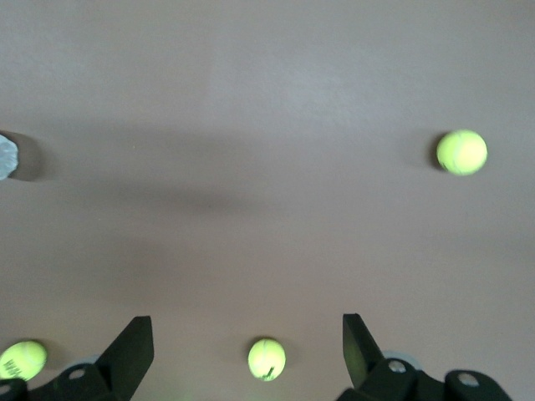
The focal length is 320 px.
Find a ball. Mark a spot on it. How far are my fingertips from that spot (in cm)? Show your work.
Where the fingertips would meet: at (248, 319), depth ≈ 16.4 cm
Ball: at (266, 354), depth ≈ 57.1 cm
Ahead = object depth − fingertip depth = 57.1 − 16.4 = 40.7 cm
Right of the fingertips ≈ 0.5 cm
Down from the fingertips ≈ 21.1 cm
Distance = √(ahead² + right² + down²) = √(40.7² + 0.5² + 21.1²) = 45.8 cm
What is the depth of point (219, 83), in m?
0.494
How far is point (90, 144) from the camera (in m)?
0.516
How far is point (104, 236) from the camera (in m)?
0.557
